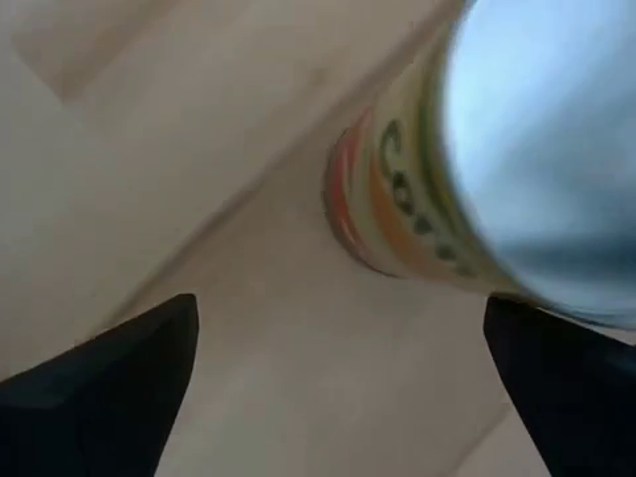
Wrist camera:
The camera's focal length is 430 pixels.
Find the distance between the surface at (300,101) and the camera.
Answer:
Looks like 16 centimeters.
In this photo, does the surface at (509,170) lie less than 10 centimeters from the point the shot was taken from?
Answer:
yes
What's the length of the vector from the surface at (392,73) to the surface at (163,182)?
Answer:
They're about 9 centimeters apart.
